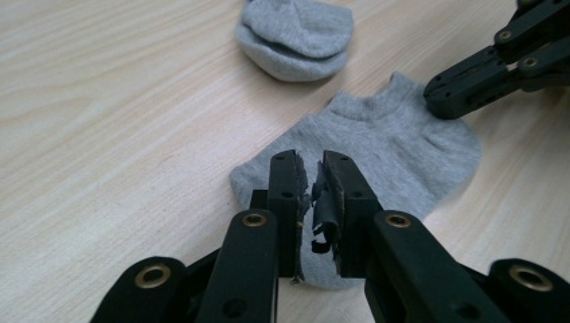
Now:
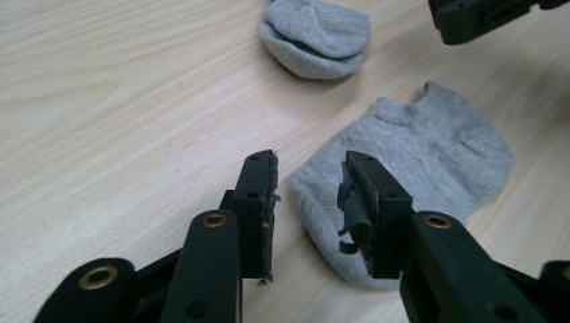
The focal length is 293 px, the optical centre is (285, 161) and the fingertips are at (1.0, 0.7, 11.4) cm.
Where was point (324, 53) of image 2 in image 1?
[305, 53]
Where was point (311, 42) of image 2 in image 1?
[290, 43]
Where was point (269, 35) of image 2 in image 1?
[246, 39]
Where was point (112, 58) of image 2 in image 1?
[84, 72]
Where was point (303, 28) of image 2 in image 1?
[281, 29]
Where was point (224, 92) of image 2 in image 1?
[202, 101]
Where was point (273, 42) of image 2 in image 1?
[249, 46]
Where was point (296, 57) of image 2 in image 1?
[273, 61]
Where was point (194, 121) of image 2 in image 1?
[171, 134]
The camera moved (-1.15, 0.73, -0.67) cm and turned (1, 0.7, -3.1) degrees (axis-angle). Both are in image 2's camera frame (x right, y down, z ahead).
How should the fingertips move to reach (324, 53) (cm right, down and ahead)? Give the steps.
Match in image 1: (305, 53)
Lens distortion: small
Without the rotation = (305, 53) rotated by (-1, -0.7, 3.1) degrees = (307, 60)
Parallax in x = 307 - 324 = -17 px
Pixels from centre = 307 - 285 = 22 px
Depth = (focal length * move right - pixels from centre * move ahead) / parallax = (293 * (-1.15) - 22 * (-0.67)) / (-17) = (-336.95 - (-14.74)) / (-17) = -322.21 / (-17) = 19.0 cm
Right of the camera = (x - centre x) * depth / focal length = (324 - 285) * 19.0 / 293 = 2.5 cm
Down from the camera = (y - centre y) * depth / focal length = (53 - 161) * 19.0 / 293 = -7.0 cm
From the fingertips = (right, down, depth) - fingertips = (2.5, -7.0, 19.0) - (1.0, 0.7, 11.4) = (1.5, -7.7, 7.6) cm
Is that point where the fingertips would close? no
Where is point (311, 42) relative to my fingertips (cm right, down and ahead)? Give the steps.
Match in image 1: (290, 43)
Lens distortion: small
Without the rotation = (290, 43) rotated by (-1, -0.7, 3.1) degrees = (293, 49)
Parallax in x = 293 - 311 = -18 px
Pixels from centre = 293 - 285 = 8 px
Depth = (focal length * move right - pixels from centre * move ahead) / parallax = (293 * (-1.15) - 8 * (-0.67)) / (-18) = (-336.95 - (-5.36)) / (-18) = -331.59 / (-18) = 18.4 cm
Right of the camera = (x - centre x) * depth / focal length = (311 - 285) * 18.4 / 293 = 1.6 cm
Down from the camera = (y - centre y) * depth / focal length = (42 - 161) * 18.4 / 293 = -7.5 cm
From the fingertips = (right, down, depth) - fingertips = (1.6, -7.5, 18.4) - (1.0, 0.7, 11.4) = (0.6, -8.2, 7.0) cm
Is that point where the fingertips would close? no
